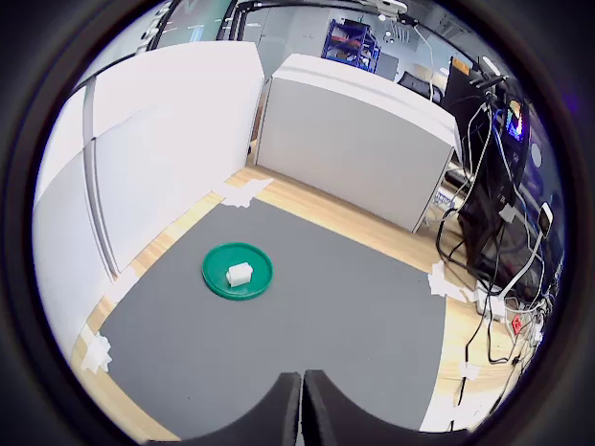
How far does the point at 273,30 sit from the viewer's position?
10.801 ft

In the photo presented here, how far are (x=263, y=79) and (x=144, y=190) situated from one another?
29.0cm

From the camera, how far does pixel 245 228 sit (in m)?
0.384

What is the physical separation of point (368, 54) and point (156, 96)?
4.356 meters

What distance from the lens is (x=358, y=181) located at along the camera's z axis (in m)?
0.458

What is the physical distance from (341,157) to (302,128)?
84 mm

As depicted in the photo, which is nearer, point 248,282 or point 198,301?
point 198,301

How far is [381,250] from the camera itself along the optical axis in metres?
0.407

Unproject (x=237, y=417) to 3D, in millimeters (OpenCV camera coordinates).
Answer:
(-57, 181, 172)

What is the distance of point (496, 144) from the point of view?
0.340 metres

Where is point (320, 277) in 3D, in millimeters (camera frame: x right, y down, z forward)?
(29, 68, 341)

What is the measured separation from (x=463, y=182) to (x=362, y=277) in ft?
2.010

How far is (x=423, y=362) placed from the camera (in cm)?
25.3

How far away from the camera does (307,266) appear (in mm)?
351

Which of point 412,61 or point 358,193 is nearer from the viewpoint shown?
point 358,193

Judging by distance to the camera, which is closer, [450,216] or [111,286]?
[111,286]

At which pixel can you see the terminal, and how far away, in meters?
(239, 274), 0.298 meters

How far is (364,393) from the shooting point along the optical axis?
21.7 cm
